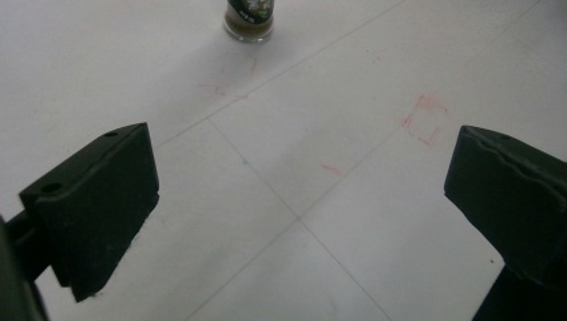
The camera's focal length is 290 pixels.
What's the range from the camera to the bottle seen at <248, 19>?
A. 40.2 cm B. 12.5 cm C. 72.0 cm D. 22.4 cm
D
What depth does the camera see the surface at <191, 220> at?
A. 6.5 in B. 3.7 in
A
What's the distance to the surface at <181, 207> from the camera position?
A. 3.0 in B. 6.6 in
B
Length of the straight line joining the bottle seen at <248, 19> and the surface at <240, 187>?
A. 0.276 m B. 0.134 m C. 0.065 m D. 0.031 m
B
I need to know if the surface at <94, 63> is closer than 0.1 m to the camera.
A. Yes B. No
B
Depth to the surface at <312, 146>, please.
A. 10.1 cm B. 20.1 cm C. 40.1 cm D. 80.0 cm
B
